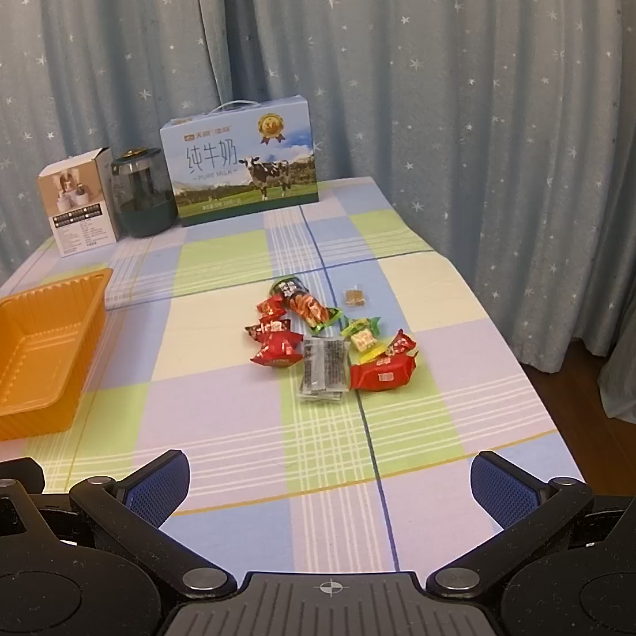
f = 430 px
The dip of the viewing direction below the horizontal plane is 36°.
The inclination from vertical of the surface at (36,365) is 89°.
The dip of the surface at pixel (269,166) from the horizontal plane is 88°.
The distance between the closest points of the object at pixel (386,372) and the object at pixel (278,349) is 5.3 cm.
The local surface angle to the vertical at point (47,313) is 13°.
